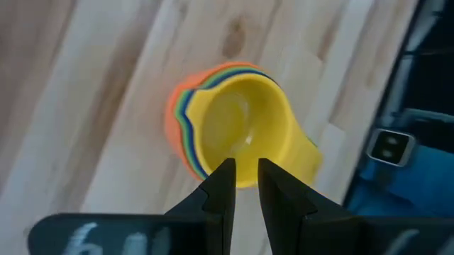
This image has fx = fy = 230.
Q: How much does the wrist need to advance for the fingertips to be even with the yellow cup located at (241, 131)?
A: Around 7.5 centimeters to go.
